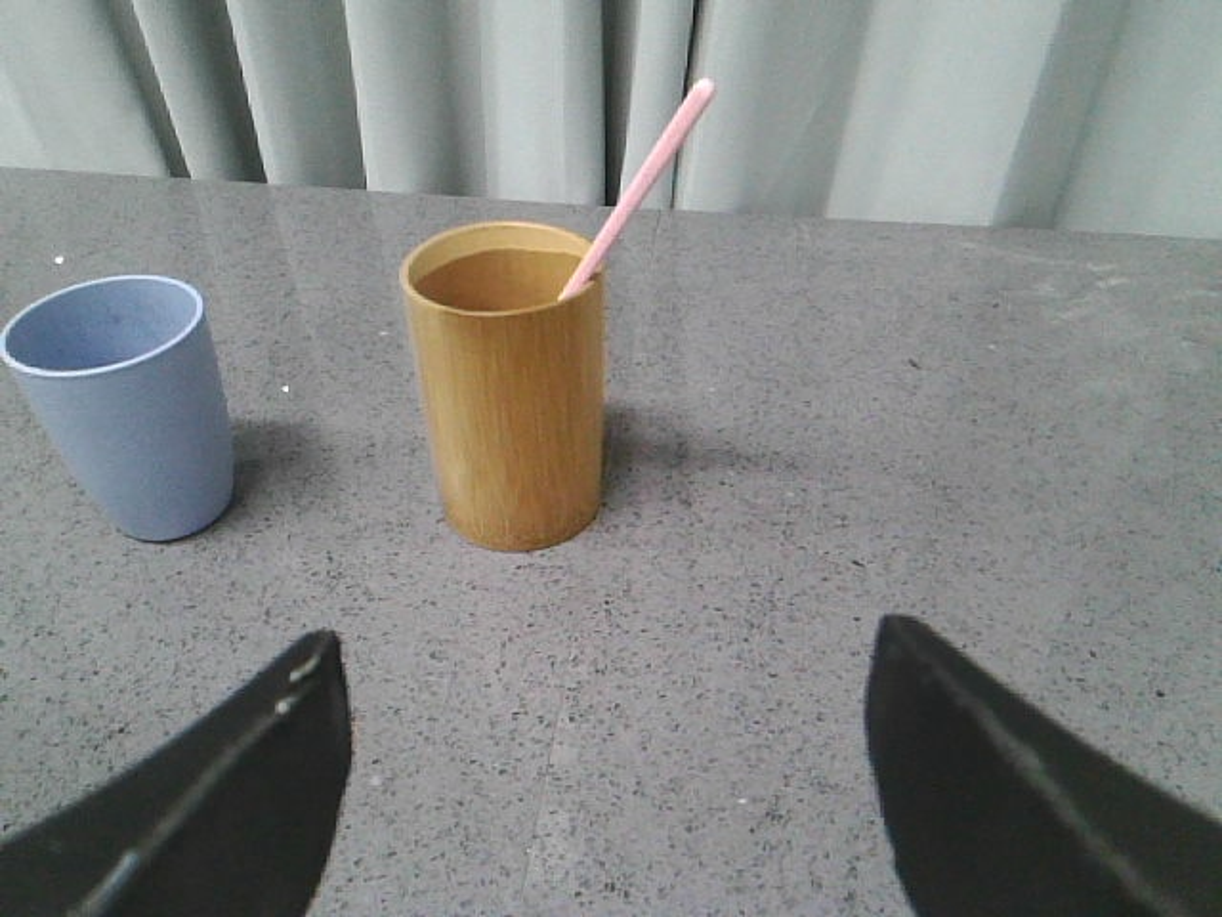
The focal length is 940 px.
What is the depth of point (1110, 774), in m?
0.079
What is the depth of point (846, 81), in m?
0.677
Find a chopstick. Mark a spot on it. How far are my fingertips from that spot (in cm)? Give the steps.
Where the fingertips would meet: pixel (628, 694), depth ≈ 11.7 cm
Chopstick: pixel (640, 182), depth ≈ 33.7 cm
Ahead = object depth − fingertip depth = 33.7 − 11.7 = 22.0 cm
Right of the fingertips ≈ 1.0 cm
Down from the fingertips ≈ -12.3 cm
Straight-line distance = √(ahead² + right² + down²) = √(22.0² + 1.0² + (-12.3)²) = 25.2 cm
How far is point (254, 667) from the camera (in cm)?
38.4
